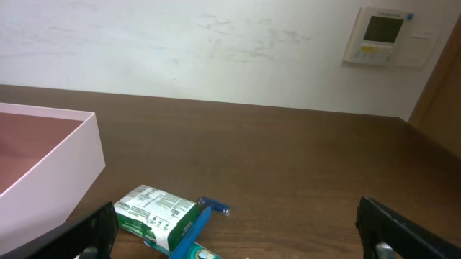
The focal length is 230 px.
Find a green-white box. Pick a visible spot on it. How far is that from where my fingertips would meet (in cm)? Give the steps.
Where the fingertips would meet: at (227, 214), depth ≈ 9.5 cm
Green-white box: at (157, 215), depth ≈ 24.7 cm
Forward = object depth - fingertip depth = 24.7 - 9.5 = 15.2 cm
Right of the fingertips ≈ -7.5 cm
Down from the fingertips ≈ 5.8 cm
Straight-line distance = sqrt(forward^2 + right^2 + down^2) = sqrt(15.2^2 + (-7.5)^2 + 5.8^2) = 17.9 cm
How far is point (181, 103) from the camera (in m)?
0.592
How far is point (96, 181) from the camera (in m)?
0.331
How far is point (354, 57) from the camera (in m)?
0.573
